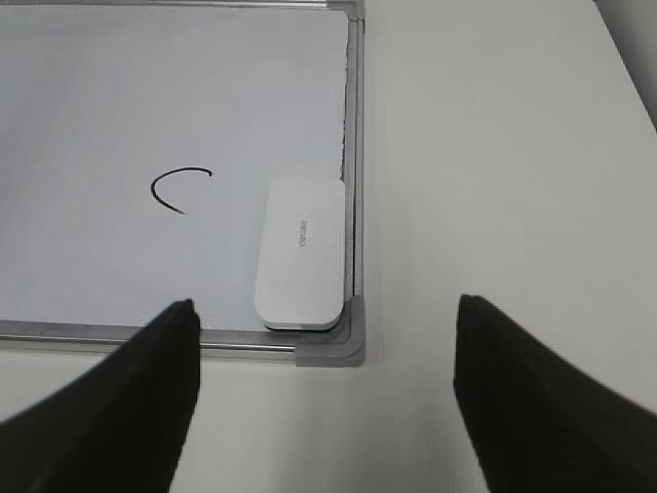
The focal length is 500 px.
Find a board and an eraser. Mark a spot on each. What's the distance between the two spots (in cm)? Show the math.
Board: at (103, 122), depth: about 49.5 cm
Eraser: at (300, 255), depth: about 38.3 cm
Offset in the image plane: about 23.4 cm
Depth offset = 49.5 - 38.3 = 11.2 cm
Total distance = sqrt(offset in the image plane^2 + depth offset^2) = sqrt(23.4^2 + 11.2^2) = 25.9 cm
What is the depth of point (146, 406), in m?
0.086
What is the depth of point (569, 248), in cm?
40.5
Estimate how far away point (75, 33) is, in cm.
58.9
